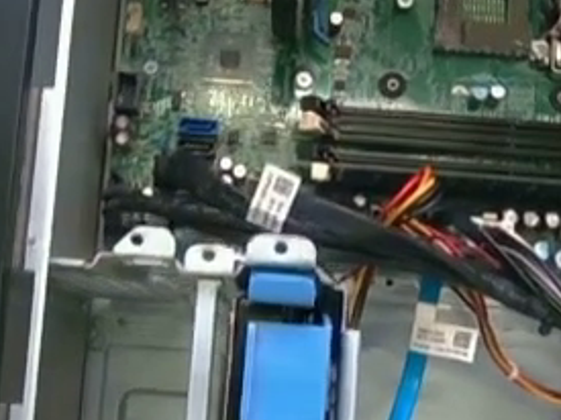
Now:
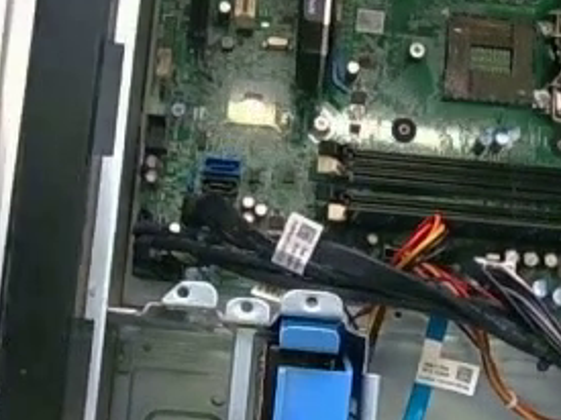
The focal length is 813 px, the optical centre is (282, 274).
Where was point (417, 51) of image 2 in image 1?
[405, 1]
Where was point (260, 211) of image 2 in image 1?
[238, 172]
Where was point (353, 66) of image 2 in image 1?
[337, 17]
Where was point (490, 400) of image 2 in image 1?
[490, 371]
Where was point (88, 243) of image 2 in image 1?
[27, 185]
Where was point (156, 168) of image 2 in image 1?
[127, 129]
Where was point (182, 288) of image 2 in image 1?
[136, 235]
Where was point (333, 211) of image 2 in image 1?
[316, 170]
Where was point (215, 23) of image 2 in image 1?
out of view
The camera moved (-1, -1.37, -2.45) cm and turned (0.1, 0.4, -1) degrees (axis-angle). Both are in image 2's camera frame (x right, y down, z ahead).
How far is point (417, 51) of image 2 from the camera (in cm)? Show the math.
Match in image 1: (405, 1)
Lens distortion: small
With the camera's turn undone = (405, 1) rotated by (-0.1, -0.4, 1) degrees = (404, 5)
Disparity in y = 5 - 51 = -46 px
Pixels from centre = 5 - 274 = -269 px
Depth = (focal length · move down - pixels from centre · move ahead) / disparity = (813 · (-1.37) - (-269) · (-2.45)) / (-46) = (-1113.81 - 659.05) / (-46) = -1772.86 / (-46) = 38.5 cm
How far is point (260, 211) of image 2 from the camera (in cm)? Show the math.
Match in image 1: (238, 172)
Lens distortion: small
With the camera's turn undone = (238, 172) rotated by (-0.1, -0.4, 1) degrees = (234, 173)
Disparity in y = 173 - 211 = -38 px
Pixels from centre = 173 - 274 = -101 px
Depth = (focal length · move down - pixels from centre · move ahead) / disparity = (813 · (-1.37) - (-101) · (-2.45)) / (-38) = (-1113.81 - 247.45) / (-38) = -1361.26 / (-38) = 35.8 cm
